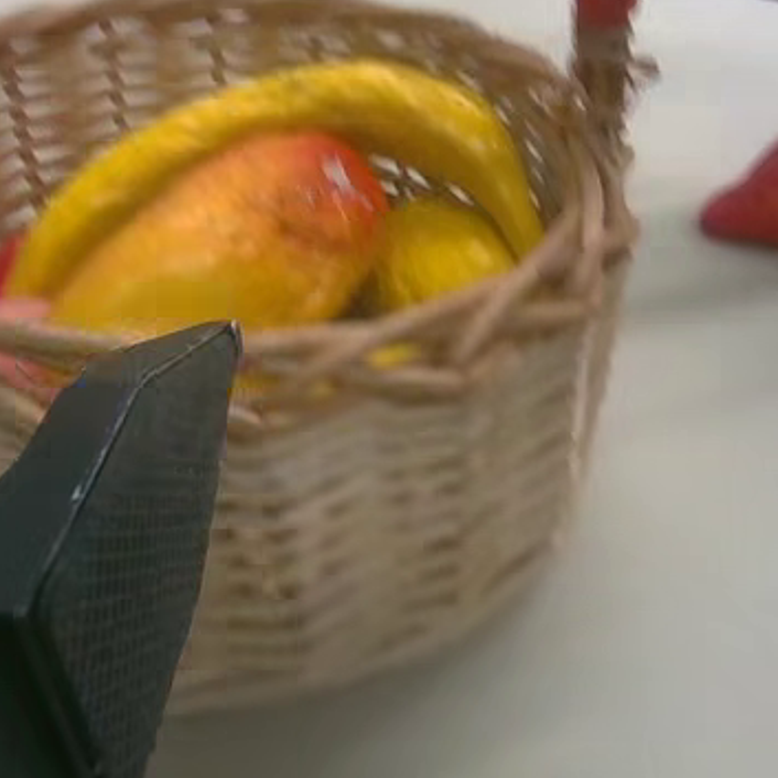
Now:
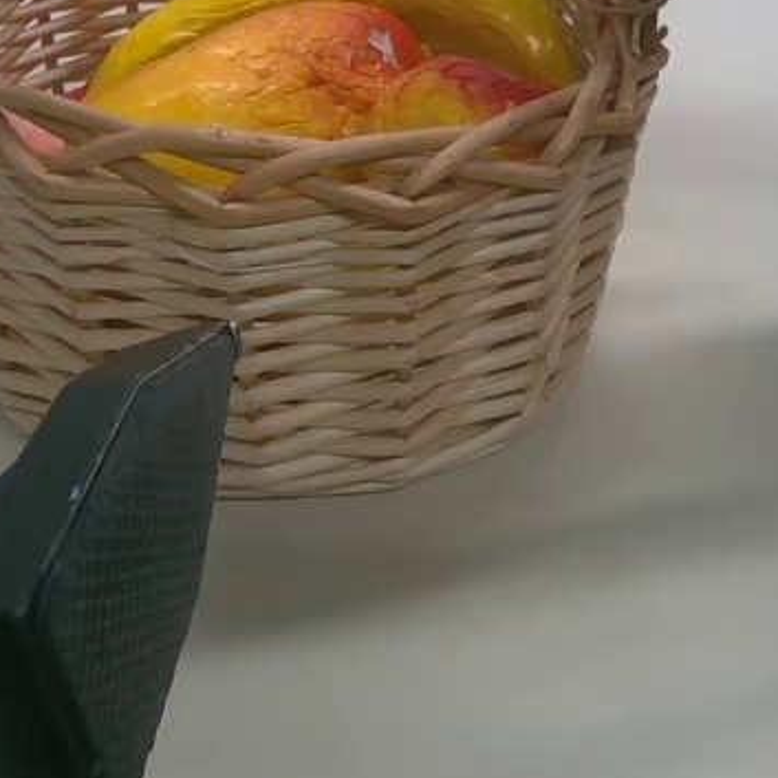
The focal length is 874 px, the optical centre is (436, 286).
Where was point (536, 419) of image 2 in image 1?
[560, 547]
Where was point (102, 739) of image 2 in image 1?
on the gripper
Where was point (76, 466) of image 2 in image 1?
on the gripper
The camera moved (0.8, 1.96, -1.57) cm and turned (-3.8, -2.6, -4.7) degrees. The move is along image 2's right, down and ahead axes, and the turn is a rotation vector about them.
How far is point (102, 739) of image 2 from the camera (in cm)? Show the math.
In image 1: it moves with the camera, so can't triangulate
Depth by eye ≈ 6.2 cm
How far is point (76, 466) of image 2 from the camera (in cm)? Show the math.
In image 1: it moves with the camera, so can't triangulate
Depth by eye ≈ 6.5 cm
